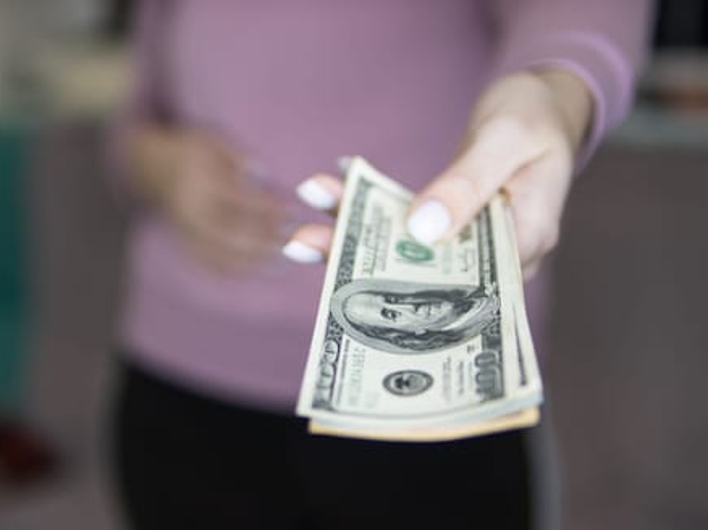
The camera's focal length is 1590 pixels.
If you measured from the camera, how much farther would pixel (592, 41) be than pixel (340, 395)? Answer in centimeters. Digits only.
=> 9.1
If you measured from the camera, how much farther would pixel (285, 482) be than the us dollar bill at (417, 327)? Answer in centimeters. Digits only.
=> 23.3
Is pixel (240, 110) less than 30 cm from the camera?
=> Nope.
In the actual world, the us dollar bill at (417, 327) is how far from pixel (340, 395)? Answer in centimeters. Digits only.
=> 4.0
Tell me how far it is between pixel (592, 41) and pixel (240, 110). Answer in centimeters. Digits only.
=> 21.6
